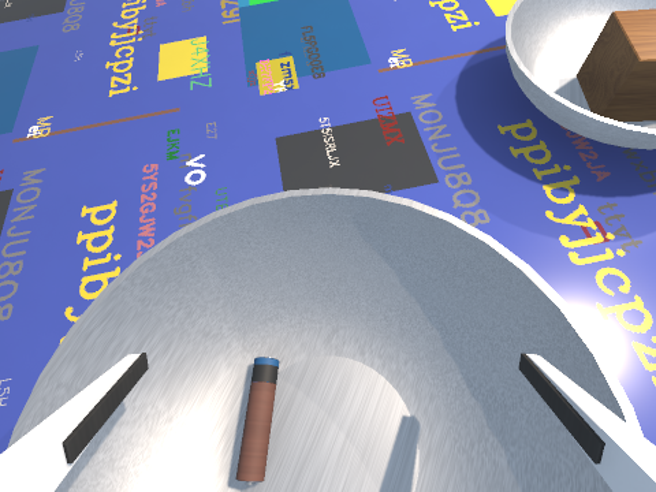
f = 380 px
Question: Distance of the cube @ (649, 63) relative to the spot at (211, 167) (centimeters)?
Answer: 23.4 cm

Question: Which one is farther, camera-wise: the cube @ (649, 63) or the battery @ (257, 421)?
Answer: the cube

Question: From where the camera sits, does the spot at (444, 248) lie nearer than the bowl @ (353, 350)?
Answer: yes

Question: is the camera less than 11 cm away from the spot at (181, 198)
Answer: no

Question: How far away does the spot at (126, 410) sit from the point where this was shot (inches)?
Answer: 5.5 in

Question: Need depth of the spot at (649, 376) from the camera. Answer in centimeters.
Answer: 15.4 cm

